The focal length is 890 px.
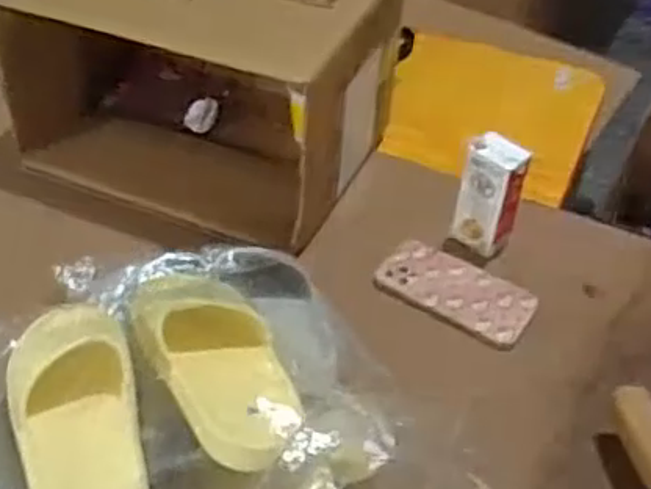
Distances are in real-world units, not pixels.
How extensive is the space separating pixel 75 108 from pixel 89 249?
179mm

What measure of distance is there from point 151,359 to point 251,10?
0.393 metres

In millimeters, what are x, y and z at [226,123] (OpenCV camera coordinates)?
(-130, -158, 1147)

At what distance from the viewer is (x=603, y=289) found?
3.204 feet

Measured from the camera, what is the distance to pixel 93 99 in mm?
1133

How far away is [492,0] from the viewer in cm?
220.1

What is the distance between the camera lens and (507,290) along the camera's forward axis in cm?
94.9

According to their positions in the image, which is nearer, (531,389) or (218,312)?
(218,312)

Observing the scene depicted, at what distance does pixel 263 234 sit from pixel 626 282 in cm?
44.1

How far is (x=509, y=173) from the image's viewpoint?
90.9cm

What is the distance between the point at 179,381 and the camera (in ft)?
2.262

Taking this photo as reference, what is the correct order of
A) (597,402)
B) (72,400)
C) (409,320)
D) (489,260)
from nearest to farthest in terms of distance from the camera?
1. (72,400)
2. (597,402)
3. (489,260)
4. (409,320)

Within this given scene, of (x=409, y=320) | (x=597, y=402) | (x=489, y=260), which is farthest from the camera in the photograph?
(x=409, y=320)

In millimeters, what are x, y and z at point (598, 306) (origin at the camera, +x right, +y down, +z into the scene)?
(279, 63, 964)

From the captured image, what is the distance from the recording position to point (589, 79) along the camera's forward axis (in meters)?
1.233

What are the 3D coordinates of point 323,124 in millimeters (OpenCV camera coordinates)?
(-3, -119, 886)

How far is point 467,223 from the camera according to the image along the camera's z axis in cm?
97.7

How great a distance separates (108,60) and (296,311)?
0.481 meters

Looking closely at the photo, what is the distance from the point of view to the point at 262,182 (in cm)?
118.0

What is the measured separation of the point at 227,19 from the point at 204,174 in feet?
0.989

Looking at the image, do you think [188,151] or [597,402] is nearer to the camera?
[597,402]

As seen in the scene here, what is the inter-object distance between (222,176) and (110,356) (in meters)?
0.512

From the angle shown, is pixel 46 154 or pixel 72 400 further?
pixel 46 154
